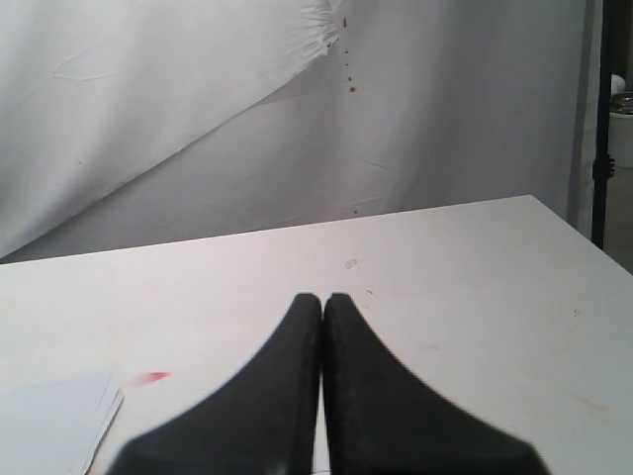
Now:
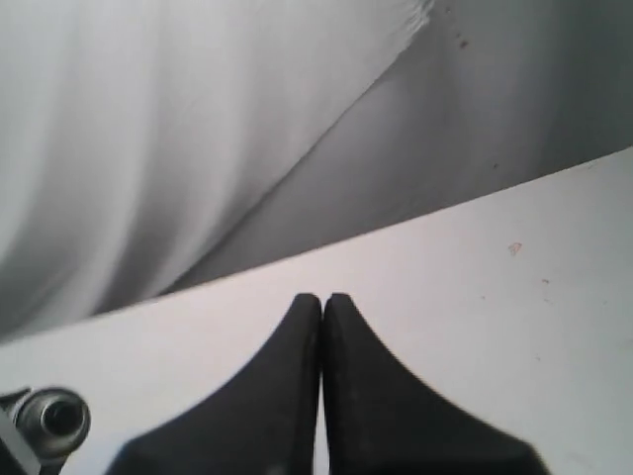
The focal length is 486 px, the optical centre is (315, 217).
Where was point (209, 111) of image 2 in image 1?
[81, 78]
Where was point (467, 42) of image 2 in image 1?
[356, 88]
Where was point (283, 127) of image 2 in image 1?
[159, 117]
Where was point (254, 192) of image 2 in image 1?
[111, 179]
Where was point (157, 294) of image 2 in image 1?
out of view
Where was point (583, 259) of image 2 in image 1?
[407, 279]
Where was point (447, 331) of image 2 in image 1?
[270, 324]
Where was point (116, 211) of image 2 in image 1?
out of view
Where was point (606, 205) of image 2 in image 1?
[437, 242]
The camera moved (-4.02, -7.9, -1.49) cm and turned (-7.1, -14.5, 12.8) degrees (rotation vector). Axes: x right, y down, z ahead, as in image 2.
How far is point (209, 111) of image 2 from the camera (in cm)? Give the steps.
Same point in image 1: (81, 78)
Lens distortion: small
Corrected for the turn = (81, 78) rotated by (7.1, 14.5, -12.8) degrees = (183, 66)
Parallax in y = 66 - 111 = -45 px
Pixels from centre = 66 - 217 = -151 px
Depth = (focal length × move down - pixels from centre × move ahead) / parallax = (486 × (-7.9) - (-151) × (-1.49)) / (-45) = (-3839.4 - 224.99) / (-45) = -4064.39 / (-45) = 90.3 cm
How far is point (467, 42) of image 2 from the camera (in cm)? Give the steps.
Same point in image 1: (356, 88)
Lens distortion: small
Corrected for the turn = (356, 88) rotated by (7.1, 14.5, -12.8) degrees = (449, -8)
Parallax in y = -8 - 42 = -50 px
Pixels from centre = -8 - 217 = -225 px
Depth = (focal length × move down - pixels from centre × move ahead) / parallax = (486 × (-7.9) - (-225) × (-1.49)) / (-50) = (-3839.4 - 335.25) / (-50) = -4174.65 / (-50) = 83.5 cm
